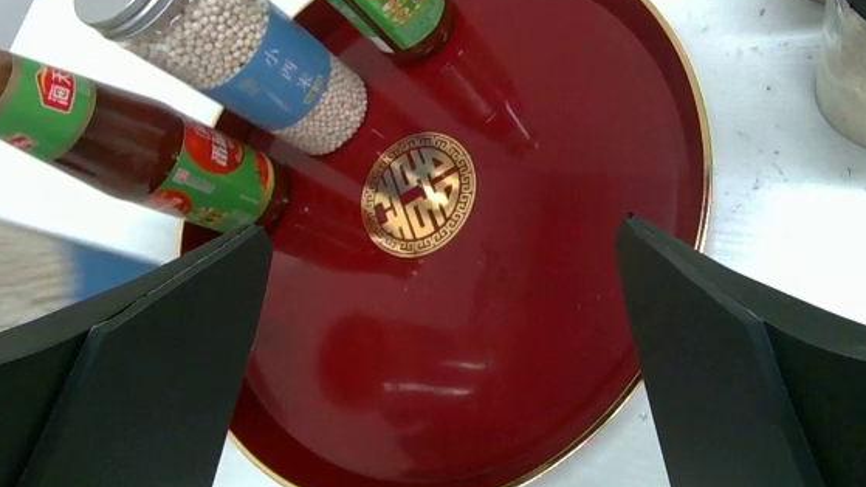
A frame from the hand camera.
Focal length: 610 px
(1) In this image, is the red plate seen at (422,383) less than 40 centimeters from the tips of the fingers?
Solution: yes
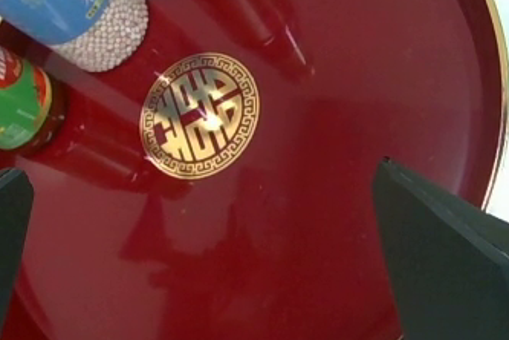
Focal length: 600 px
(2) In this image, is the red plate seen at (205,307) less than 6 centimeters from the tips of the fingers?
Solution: no
